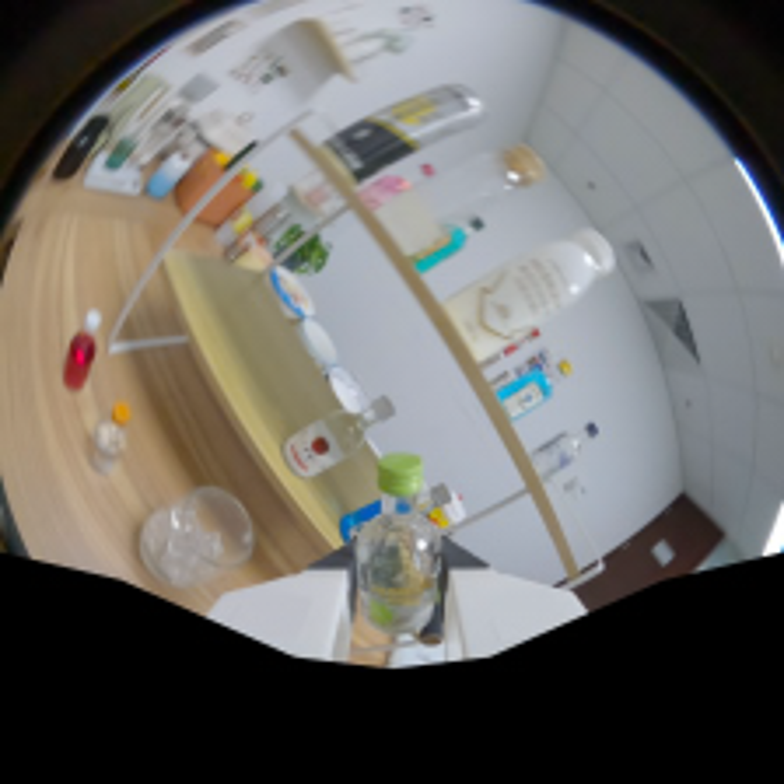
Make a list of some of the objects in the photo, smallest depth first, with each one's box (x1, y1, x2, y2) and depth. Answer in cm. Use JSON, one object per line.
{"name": "wooden shelf", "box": [290, 130, 578, 578], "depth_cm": 16.9}
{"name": "large white bottle", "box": [444, 228, 616, 360], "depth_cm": 18.3}
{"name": "clear glass bowl", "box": [140, 486, 256, 588], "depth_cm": 19.8}
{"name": "wooden shelf", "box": [164, 252, 378, 546], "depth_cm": 27.9}
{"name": "green potted plant", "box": [273, 224, 332, 276], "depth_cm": 131.6}

